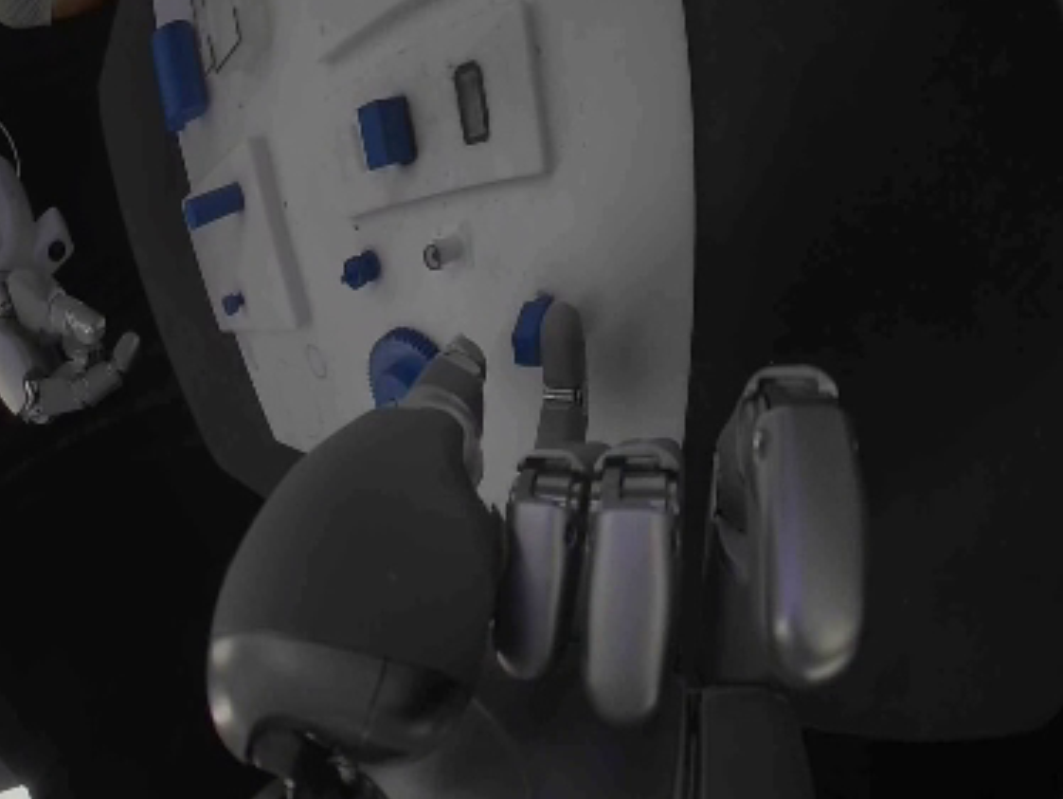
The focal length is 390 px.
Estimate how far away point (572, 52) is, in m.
0.11
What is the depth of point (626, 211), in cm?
12.7
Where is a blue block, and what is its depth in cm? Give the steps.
Position in the image: (385, 126)
Opposite edges: (380, 100), (393, 164)
Apparent span = sqrt((393 - 380)^2 + (164 - 100)^2) = 65 px
Physical span ≈ 2.2 cm
Distance from the camera = focal length * physical span / apparent span = 390 * 2.2 / 65 = 13.2 cm
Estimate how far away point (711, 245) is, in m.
0.12
